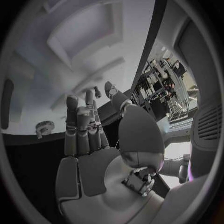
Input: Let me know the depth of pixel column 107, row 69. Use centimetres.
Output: 10.8 centimetres
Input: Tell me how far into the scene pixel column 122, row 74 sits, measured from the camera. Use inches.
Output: 5.8 inches
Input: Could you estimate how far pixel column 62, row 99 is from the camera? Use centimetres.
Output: 10.9 centimetres
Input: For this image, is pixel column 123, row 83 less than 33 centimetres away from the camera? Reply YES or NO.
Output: YES
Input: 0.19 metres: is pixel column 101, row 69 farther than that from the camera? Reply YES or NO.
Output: NO
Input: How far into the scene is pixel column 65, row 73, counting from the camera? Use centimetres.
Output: 7.1 centimetres
